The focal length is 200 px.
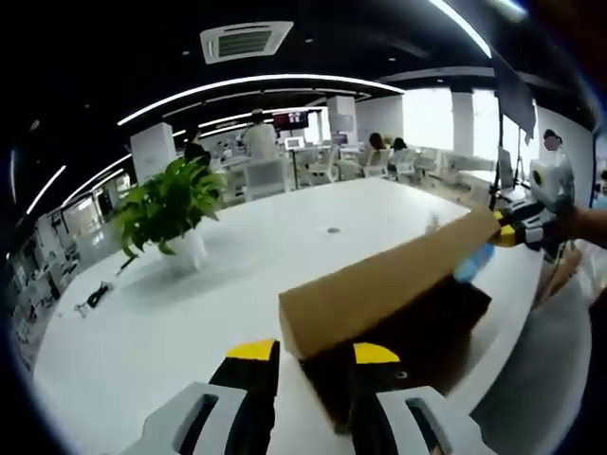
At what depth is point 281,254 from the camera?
0.56 m

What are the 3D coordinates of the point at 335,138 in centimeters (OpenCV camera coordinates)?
(39.3, -206.2, 333.0)

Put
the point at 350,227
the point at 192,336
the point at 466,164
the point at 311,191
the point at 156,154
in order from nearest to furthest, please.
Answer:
the point at 192,336
the point at 350,227
the point at 311,191
the point at 466,164
the point at 156,154

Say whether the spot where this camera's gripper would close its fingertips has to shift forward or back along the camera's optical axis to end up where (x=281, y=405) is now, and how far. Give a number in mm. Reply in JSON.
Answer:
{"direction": "forward", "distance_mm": 96}

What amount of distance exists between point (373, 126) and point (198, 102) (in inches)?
195.74

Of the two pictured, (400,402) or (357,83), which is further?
(357,83)

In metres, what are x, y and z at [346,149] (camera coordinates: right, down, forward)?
(0.637, -1.965, 3.561)

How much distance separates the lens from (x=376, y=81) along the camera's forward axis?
3410 mm

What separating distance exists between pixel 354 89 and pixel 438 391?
630.9 cm

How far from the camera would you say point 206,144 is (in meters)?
5.18

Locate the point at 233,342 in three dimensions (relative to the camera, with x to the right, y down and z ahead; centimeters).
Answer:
(-14.8, 17.2, 32.1)

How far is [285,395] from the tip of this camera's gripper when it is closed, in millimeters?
201

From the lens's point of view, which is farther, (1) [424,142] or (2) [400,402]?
(1) [424,142]

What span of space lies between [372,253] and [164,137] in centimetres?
577.4

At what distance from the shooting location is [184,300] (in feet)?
1.38

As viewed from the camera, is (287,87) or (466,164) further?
(287,87)

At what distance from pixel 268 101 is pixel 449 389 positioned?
6.81 metres

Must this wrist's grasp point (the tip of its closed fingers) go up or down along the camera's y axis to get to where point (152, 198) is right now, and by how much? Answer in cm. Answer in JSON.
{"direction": "up", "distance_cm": 17.6}

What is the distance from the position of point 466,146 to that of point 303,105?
508.4 centimetres

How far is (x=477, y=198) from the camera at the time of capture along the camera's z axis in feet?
5.73

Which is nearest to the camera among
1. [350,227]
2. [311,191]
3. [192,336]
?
[192,336]

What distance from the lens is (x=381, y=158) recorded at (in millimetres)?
2647

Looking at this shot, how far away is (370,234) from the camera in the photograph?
61.4 cm

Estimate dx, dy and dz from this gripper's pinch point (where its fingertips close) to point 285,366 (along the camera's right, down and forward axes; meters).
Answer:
(-0.044, 0.136, 0.154)

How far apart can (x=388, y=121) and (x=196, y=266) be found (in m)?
6.01

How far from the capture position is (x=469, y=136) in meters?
2.88

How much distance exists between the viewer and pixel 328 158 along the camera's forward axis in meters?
2.56
